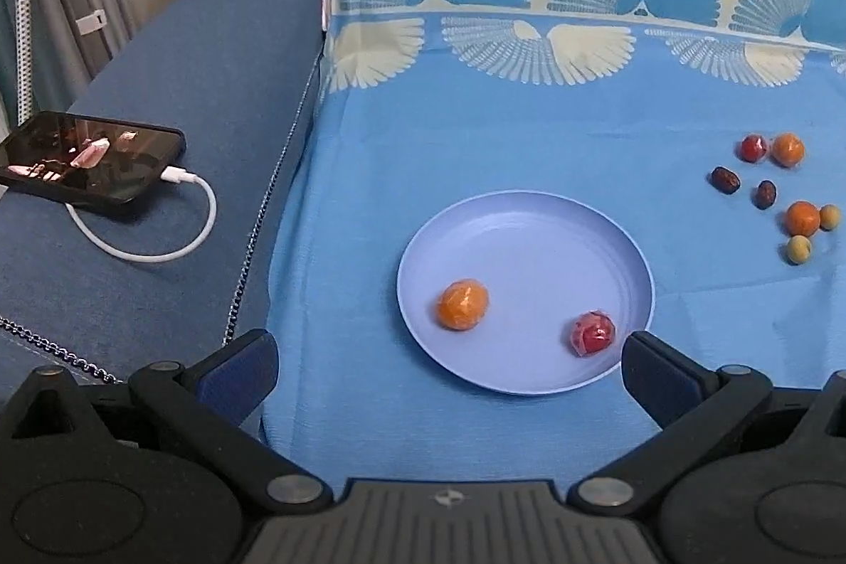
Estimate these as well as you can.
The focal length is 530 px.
> Which of the image's two halves, left or right, should you print if you want the part of the blue cloth @ (632, 144) out of the print?
Left.
> Suppose the blue cloth @ (632, 144) gets bumped rightward in the photo. Does that move it toward the centre?
No.
